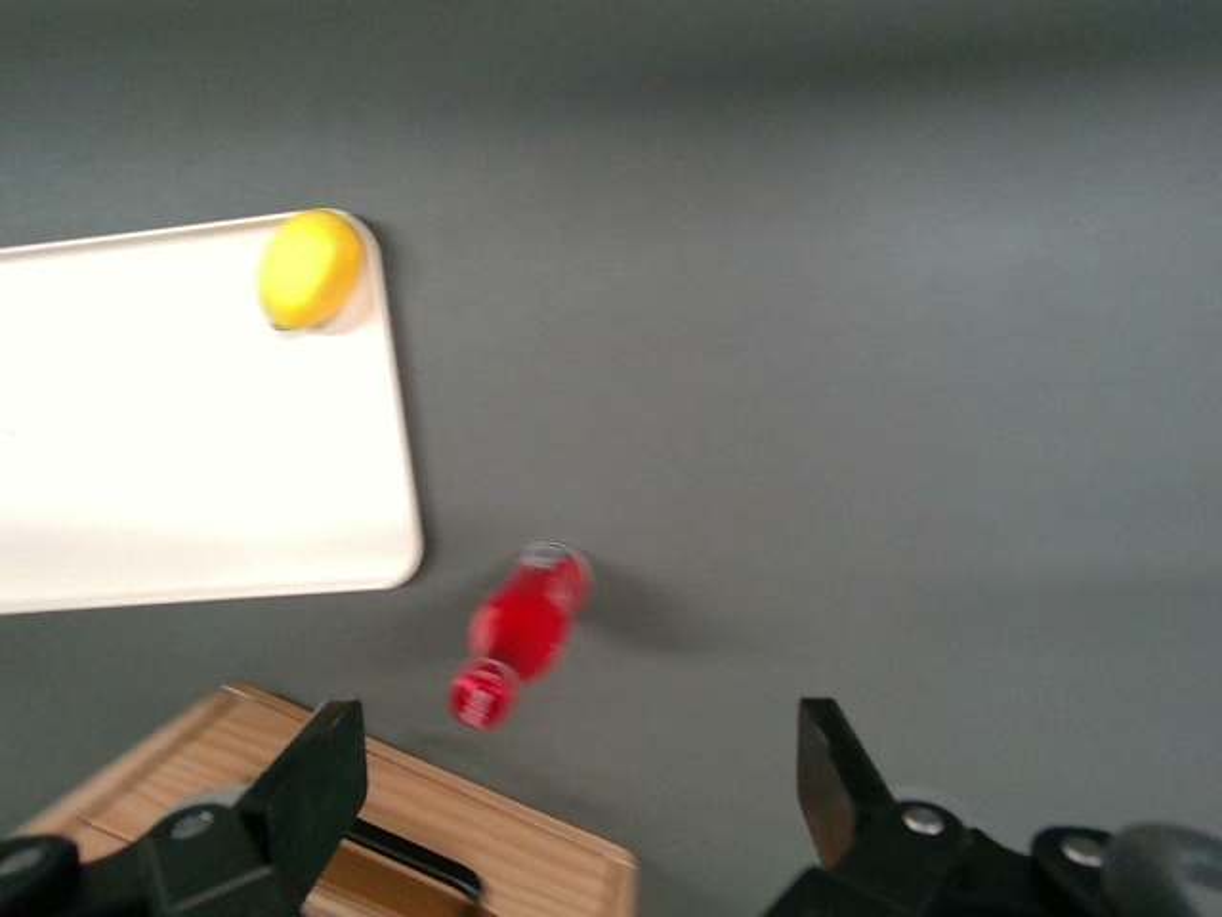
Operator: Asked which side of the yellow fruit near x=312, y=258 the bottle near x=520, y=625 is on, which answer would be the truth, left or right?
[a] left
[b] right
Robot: b
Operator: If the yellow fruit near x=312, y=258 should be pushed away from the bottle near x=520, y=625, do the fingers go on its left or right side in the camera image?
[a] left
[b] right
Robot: b
